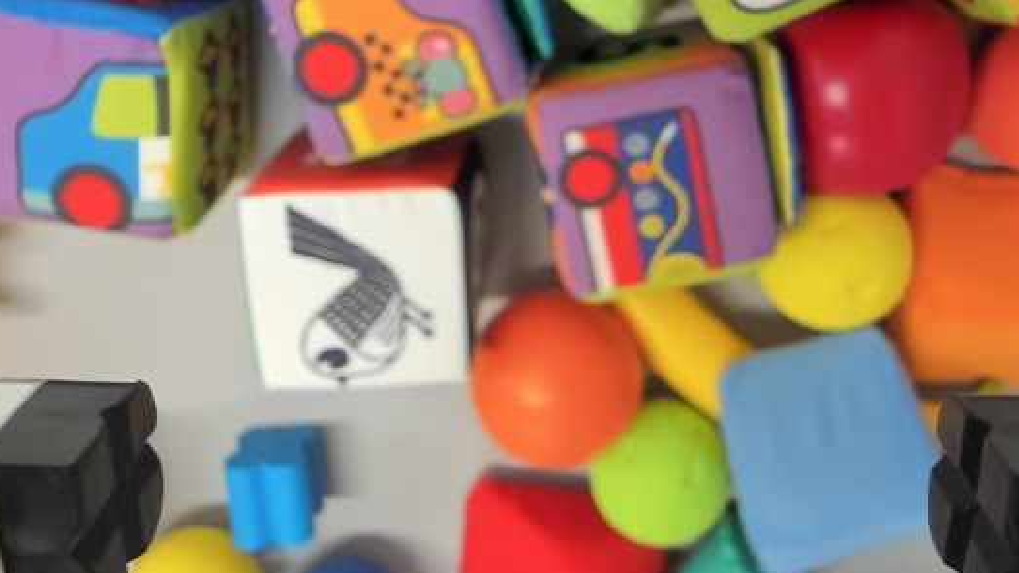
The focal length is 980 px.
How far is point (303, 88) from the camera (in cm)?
33.0
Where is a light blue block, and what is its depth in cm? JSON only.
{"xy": [826, 450], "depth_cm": 37.7}
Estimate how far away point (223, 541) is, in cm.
44.8
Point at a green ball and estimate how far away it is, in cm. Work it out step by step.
Position in the image: (661, 473)
Opposite edges: (620, 436), (715, 524)
Apparent size = sqrt((715 - 620)**2 + (524 - 436)**2) = 129 px
Real size ~ 5.2 cm
Depth = focal length * real size / apparent size = 980 * 5.2 / 129 = 39.5 cm
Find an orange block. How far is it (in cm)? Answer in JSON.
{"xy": [1006, 268], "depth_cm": 39.2}
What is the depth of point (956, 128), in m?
0.360
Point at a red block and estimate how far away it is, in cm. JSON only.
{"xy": [555, 550], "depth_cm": 42.1}
